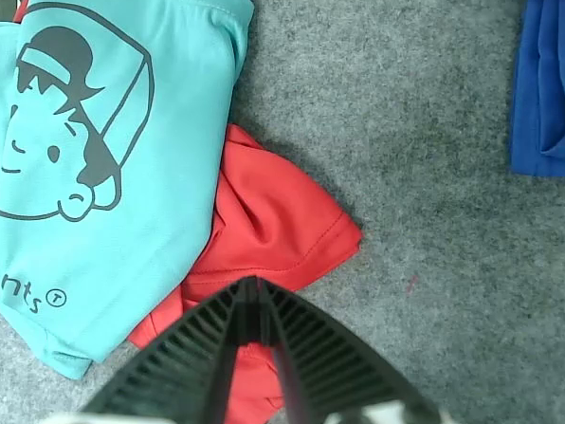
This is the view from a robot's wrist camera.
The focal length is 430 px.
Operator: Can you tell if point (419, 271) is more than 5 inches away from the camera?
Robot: Yes
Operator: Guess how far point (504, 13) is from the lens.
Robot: 10.3 inches
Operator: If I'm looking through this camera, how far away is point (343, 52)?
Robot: 10.7 inches
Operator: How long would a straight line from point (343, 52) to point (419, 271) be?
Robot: 5.7 inches
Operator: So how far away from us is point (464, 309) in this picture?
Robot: 10.0 inches
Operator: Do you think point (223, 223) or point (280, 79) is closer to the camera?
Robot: Point (223, 223)
